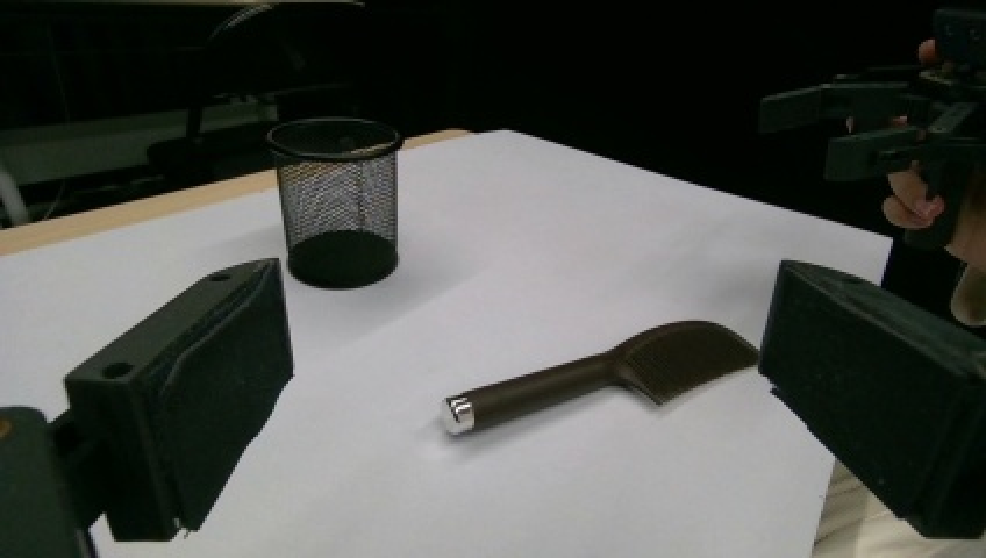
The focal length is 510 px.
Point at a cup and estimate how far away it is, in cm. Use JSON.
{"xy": [347, 242], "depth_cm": 34.4}
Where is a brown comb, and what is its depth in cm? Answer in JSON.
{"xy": [682, 354], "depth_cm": 32.0}
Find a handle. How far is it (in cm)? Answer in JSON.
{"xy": [494, 403], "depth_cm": 25.4}
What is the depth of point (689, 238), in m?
0.487
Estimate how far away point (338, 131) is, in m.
0.372
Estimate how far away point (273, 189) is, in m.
0.499
